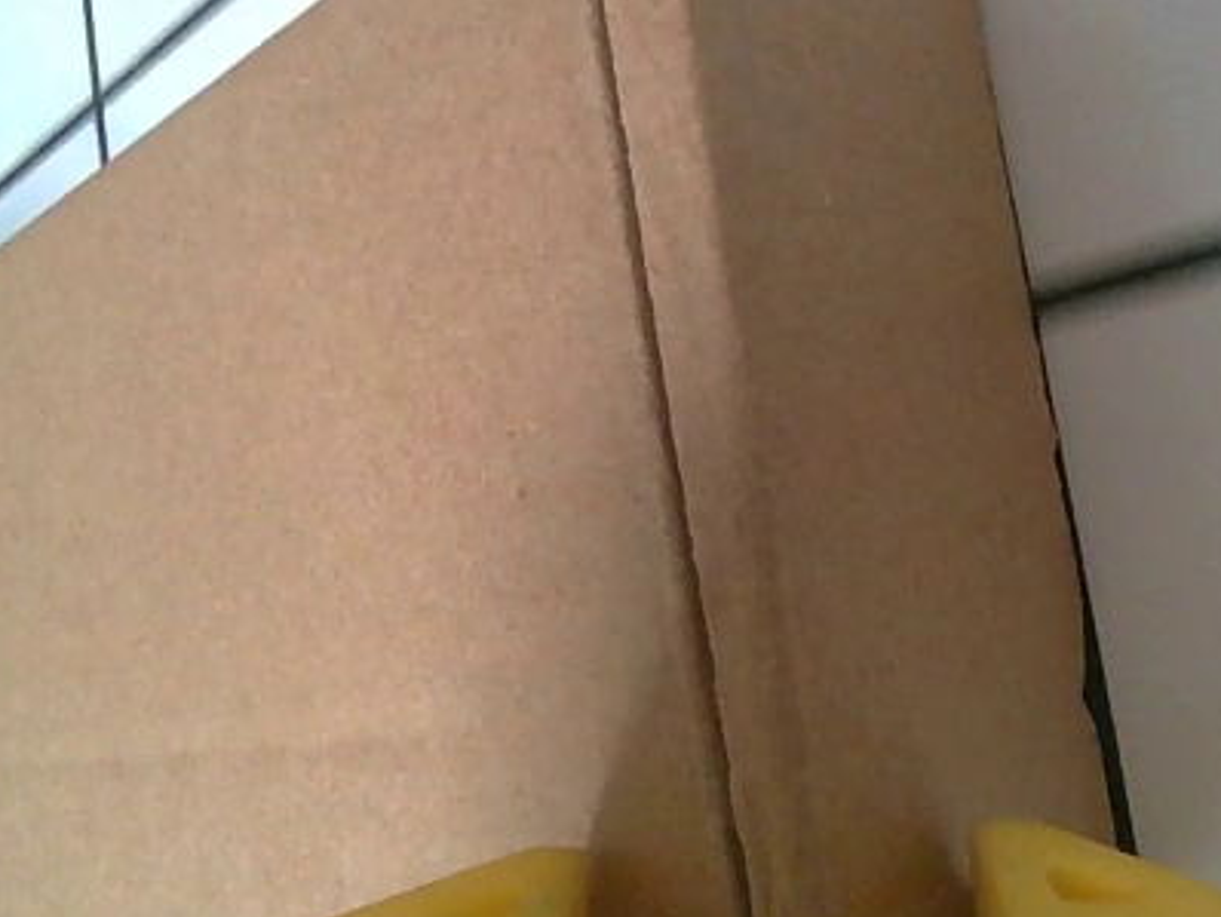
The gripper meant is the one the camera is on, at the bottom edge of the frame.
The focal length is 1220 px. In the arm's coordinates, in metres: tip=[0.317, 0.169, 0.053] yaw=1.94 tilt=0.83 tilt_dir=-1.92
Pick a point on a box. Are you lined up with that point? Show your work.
Box: at (292, 378)
Spot straight below the gripper: (777, 898)
Gap right in the image ≈ -0.048 m
Gap up in the image ≈ 0.043 m
Image right, in the arm's axes = (cos(yaw), sin(yaw)) = (cos(1.94), sin(1.94)) = (-0.361, 0.933)
Image up, in the arm's axes = (-sin(yaw), cos(yaw)) = (-0.933, -0.361)
Move = gap right × image right + gap up × image up = -0.048 × (-0.361, 0.933) + 0.043 × (-0.933, -0.361) = (-0.023, -0.060) m
Goal = tip + move = (0.317, 0.169) + (-0.023, -0.060) = (0.294, 0.109) m
Length of the move = √((-0.023)² + (-0.060)²) = 0.064 m
Lined up (within 0.02 m)? 0.064 ≥ 0.02, so no
